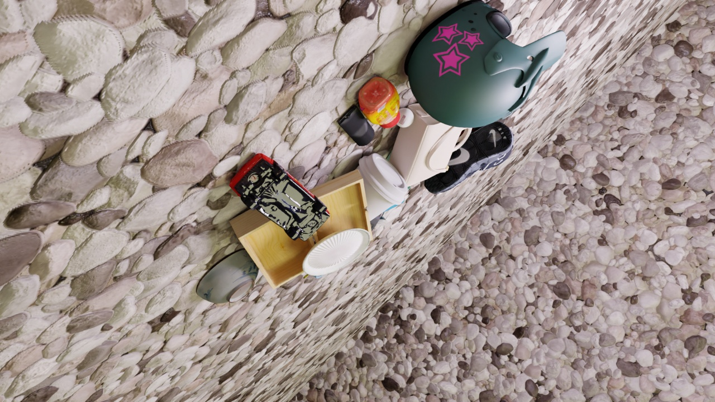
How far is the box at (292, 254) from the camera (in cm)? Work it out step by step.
Edges: (239, 242), (363, 180)
Physical span parallel to the image plane ≈ 27.5 cm
Span in pixels = √((363 - 239)² + (242 - 180)²) = 139 px
Focal length ≈ 510 px
Depth = focal length · physical span / span in pixels = 510 · 27.5 / 139 = 100.9 cm
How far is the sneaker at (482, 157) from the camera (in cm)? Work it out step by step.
Edges: (423, 183), (513, 138)
Physical span parallel to the image plane ≈ 25.6 cm
Span in pixels = √((513 - 423)² + (183 - 138)²) = 101 px
Depth = focal length · physical span / span in pixels = 510 · 25.6 / 101 = 129.3 cm
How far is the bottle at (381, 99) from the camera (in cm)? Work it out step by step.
Edges: (379, 76), (379, 125)
Physical span parallel to the image plane ≈ 9.0 cm
Span in pixels = 125 - 76 = 49 px
Depth = focal length · physical span / span in pixels = 510 · 9.0 / 49 = 93.7 cm
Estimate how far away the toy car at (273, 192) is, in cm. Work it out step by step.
Edges: (241, 166), (316, 231)
Physical span parallel to the image plane ≈ 16.5 cm
Span in pixels = √((316 - 241)² + (231 - 166)²) = 99 px
Depth = focal length · physical span / span in pixels = 510 · 16.5 / 99 = 85.0 cm
